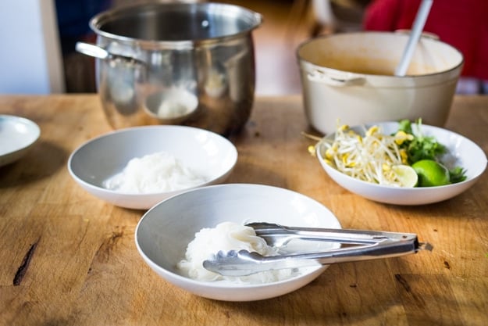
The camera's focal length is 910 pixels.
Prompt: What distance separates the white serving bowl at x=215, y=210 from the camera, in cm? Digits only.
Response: 106.1

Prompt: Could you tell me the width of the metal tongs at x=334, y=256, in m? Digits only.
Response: 0.038

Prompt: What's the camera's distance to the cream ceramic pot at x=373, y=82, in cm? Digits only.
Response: 121.5

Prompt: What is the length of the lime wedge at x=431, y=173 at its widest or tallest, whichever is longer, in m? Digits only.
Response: 0.048

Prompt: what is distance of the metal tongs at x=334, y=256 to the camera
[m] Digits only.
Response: 0.904

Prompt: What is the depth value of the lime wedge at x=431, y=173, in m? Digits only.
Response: 1.097

